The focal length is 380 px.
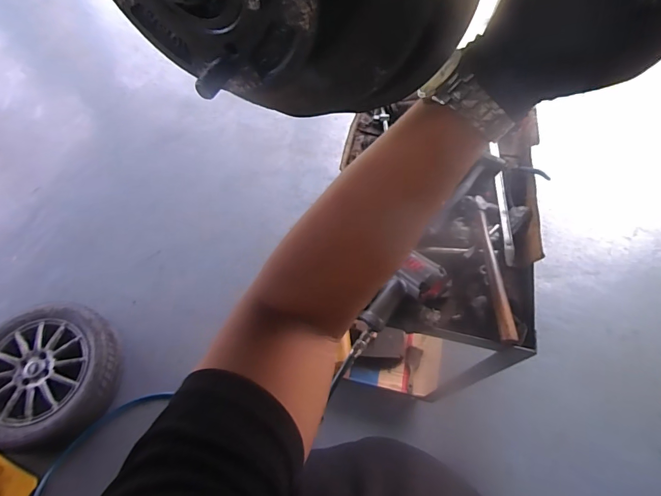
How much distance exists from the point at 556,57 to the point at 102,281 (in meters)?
1.936

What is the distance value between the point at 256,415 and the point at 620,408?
180.5 centimetres

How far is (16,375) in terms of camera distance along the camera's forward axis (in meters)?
1.345

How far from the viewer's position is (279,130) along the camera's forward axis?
7.155 ft

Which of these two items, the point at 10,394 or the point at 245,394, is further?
the point at 10,394

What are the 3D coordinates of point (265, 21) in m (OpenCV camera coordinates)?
(-0.030, -0.102, 0.168)

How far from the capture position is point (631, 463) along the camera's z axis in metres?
1.432

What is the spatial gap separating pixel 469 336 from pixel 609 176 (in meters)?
1.638

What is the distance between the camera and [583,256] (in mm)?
1771

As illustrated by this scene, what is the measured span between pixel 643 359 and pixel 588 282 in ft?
1.137

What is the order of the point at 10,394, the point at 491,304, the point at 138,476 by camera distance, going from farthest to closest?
1. the point at 10,394
2. the point at 491,304
3. the point at 138,476

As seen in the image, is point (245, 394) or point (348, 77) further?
point (245, 394)

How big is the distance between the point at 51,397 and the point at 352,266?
1.532 meters

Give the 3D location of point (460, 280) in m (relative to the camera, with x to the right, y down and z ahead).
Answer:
(0.279, 0.071, 0.834)

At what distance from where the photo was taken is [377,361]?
4.777ft

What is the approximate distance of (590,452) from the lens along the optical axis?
4.837 ft

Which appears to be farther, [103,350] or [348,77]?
[103,350]

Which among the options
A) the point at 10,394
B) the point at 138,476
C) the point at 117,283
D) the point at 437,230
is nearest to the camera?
the point at 138,476

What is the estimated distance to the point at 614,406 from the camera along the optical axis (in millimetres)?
1530

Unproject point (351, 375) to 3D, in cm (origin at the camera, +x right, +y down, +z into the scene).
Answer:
(7.6, 48.1, 142.8)

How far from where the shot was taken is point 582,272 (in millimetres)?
1727

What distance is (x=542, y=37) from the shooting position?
243mm

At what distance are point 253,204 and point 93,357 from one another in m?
1.062
